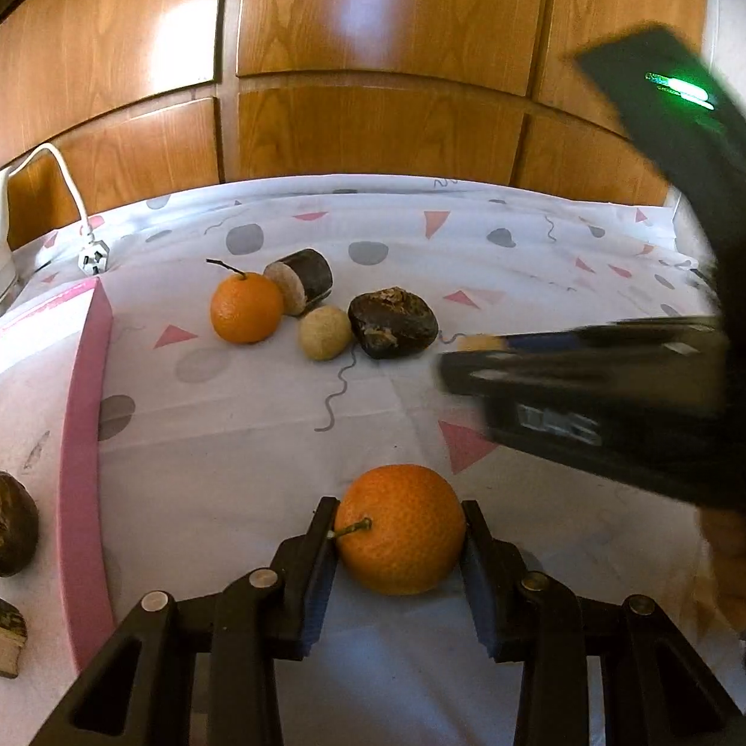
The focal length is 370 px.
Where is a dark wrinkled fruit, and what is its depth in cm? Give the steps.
Location: (394, 323)
Edge pixels: (353, 332), (432, 313)
Size in pixels = √((432 − 353)² + (332 − 313)²) = 81 px
Actual size ≈ 4.2 cm
Depth = focal length × actual size / size in pixels = 370 × 4.2 / 81 = 19.2 cm
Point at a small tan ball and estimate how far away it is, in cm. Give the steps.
Location: (325, 329)
Edge pixels: (298, 339), (350, 326)
Size in pixels = √((350 − 298)² + (339 − 326)²) = 54 px
Actual size ≈ 2.6 cm
Depth = focal length × actual size / size in pixels = 370 × 2.6 / 54 = 17.8 cm
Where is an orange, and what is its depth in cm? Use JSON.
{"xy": [411, 545], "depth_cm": 9.1}
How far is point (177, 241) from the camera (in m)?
0.273
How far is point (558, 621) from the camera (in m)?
0.061
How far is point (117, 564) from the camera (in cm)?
9.3
